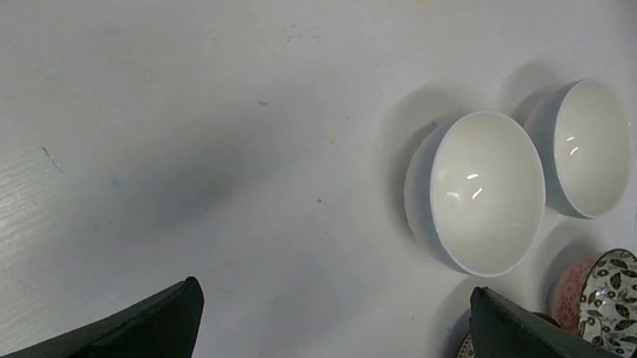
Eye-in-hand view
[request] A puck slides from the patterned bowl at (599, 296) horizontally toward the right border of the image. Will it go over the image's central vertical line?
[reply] no
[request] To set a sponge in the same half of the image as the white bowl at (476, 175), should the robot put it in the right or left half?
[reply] right
